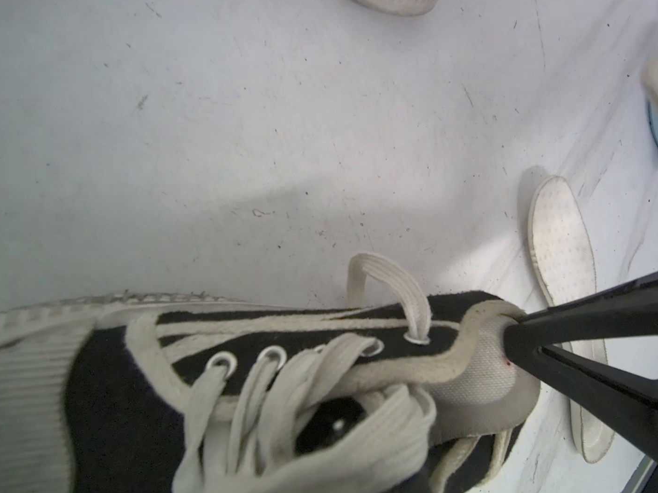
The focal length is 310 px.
The white insole at (x=558, y=236) sits 23.7 centimeters from the camera.
A string stretched from the white insole at (x=558, y=236) to the point at (x=126, y=131) would measure 29.0 centimeters.
Compared with the point at (x=170, y=95), the point at (x=464, y=64) is farther from the lens by 6.2 centimeters.
Depth-wise, of the point at (x=654, y=2) and the point at (x=126, y=131), the nearer is the point at (x=126, y=131).
Relative to the camera, the point at (x=618, y=39) sits at a depth of 29.1 centimeters.
The direct distance between the point at (x=654, y=2) and the point at (x=303, y=119) works out to 48.6 centimeters.
